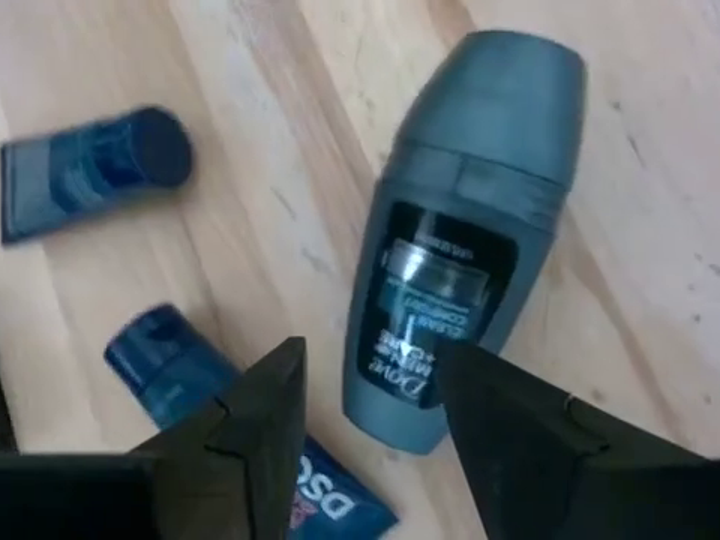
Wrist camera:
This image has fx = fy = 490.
the grey roll-on deodorant at [456, 239] camera distance (centimetres): 11.4
the spot at [191, 441] camera distance (centimetres): 5.9
the spot at [633, 375] camera distance (centimetres): 13.8
the spot at [563, 185] camera distance (centimetres): 11.5
the spot at [210, 480] camera distance (centimetres): 4.4
the spot at [558, 192] camera distance (centimetres): 11.5
